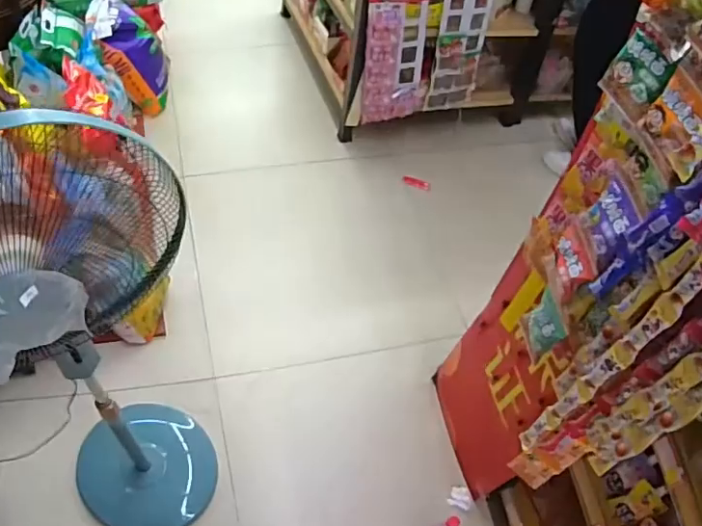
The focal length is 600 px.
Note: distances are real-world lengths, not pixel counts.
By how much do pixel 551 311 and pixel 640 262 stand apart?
281 millimetres

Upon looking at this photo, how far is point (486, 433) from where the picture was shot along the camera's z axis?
4.830ft

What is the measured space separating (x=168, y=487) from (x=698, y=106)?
1404 mm

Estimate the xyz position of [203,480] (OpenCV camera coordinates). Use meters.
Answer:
(-0.370, 0.580, 1.465)

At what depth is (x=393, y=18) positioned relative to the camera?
187.4 cm

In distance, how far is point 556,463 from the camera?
1.207 meters

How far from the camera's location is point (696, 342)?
0.703m

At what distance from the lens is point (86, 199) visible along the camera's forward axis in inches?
58.37

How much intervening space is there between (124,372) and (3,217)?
1.096 metres

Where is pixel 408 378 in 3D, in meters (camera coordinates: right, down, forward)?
(0.177, 0.345, 1.758)

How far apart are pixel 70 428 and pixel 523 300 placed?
1.161 metres

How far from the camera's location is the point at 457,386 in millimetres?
1611

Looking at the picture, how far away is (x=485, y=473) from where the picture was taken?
152.9 centimetres

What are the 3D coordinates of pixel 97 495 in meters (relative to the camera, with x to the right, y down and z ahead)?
(-0.610, 0.596, 1.308)

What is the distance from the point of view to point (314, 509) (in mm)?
1428

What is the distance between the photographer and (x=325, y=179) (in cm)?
223.1
